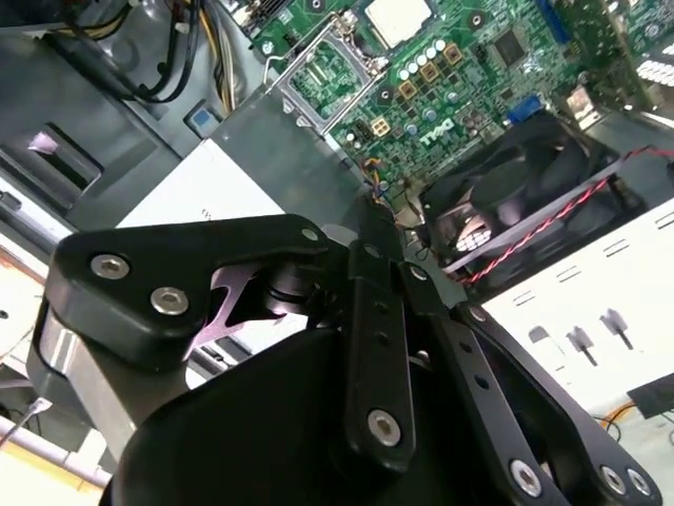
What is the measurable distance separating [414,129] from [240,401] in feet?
0.90

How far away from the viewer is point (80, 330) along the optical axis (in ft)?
0.24

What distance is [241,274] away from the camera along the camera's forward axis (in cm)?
9.9

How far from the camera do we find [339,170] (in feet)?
1.02

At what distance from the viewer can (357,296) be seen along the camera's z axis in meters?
0.09

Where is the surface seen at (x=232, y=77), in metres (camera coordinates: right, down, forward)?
(-0.073, -0.121, 0.290)

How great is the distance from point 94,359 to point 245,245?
41 mm

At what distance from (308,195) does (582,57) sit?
0.20 m

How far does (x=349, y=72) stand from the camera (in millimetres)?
292

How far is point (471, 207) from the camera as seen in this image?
245 mm

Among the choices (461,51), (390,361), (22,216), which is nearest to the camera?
(390,361)

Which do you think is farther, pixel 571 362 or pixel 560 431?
pixel 571 362

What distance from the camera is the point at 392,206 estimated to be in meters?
0.34

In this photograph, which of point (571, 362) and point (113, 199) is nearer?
point (113, 199)

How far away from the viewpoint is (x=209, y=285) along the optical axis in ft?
0.27

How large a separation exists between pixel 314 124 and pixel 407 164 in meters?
0.08

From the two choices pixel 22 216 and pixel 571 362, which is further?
pixel 571 362

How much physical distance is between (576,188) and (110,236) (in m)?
0.18

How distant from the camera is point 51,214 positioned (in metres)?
0.19

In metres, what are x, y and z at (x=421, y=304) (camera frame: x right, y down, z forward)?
(0.022, 0.014, 0.109)

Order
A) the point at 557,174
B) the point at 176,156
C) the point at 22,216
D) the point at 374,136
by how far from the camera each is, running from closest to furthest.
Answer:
the point at 22,216
the point at 557,174
the point at 374,136
the point at 176,156

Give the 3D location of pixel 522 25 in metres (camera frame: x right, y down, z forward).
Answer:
(0.124, -0.149, 0.273)

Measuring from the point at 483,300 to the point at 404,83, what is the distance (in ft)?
0.55
